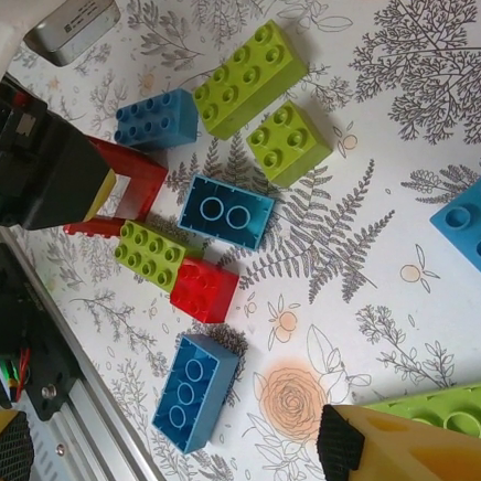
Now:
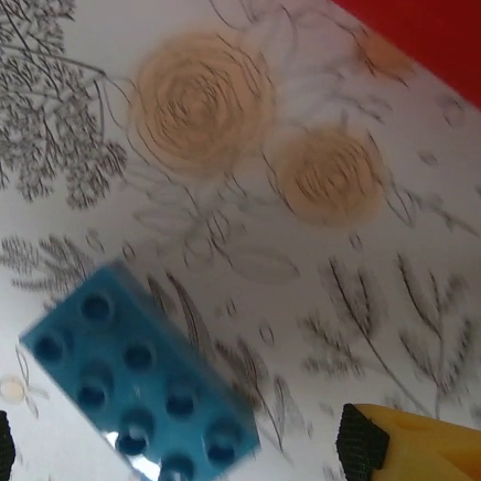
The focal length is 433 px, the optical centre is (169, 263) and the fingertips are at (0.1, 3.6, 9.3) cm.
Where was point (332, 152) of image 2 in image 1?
out of view
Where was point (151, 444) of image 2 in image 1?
out of view
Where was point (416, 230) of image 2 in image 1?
out of view
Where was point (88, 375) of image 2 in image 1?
out of view
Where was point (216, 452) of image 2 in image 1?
out of view
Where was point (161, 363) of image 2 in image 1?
out of view
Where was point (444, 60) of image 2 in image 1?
out of view
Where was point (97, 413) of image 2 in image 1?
out of view
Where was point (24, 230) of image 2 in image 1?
[428, 164]
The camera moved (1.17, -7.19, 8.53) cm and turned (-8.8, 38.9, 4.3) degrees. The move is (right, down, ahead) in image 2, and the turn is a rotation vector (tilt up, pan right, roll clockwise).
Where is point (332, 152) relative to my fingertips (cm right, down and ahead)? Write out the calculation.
Match in image 1: out of view, so can't triangulate
Estimated depth ≈ 12.1 cm
Right of the camera = (x − centre x) × depth ÷ focal length = (332 − 169) × 12.1 ÷ 433 = 4.6 cm
Down from the camera = (y − centre y) × depth ÷ focal length = (152 − 263) × 12.1 ÷ 433 = -3.1 cm
Offset = (right, down, depth) − fingertips = (4.6, -3.1, 12.1) − (0.1, 3.6, 9.3) = (4.5, -6.7, 2.8) cm
Between the fingers? no
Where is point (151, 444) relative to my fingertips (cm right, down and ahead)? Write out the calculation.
Match in image 1: out of view, so can't triangulate
Estimated depth ≈ 11.1 cm
Right of the camera = (x − centre x) × depth ÷ focal length = (151 − 169) × 11.1 ÷ 433 = -0.5 cm
Down from the camera = (y − centre y) × depth ÷ focal length = (444 − 263) × 11.1 ÷ 433 = 4.6 cm
Offset = (right, down, depth) − fingertips = (-0.5, 4.6, 11.1) − (0.1, 3.6, 9.3) = (-0.6, 1.0, 1.8) cm
Between the fingers? maybe
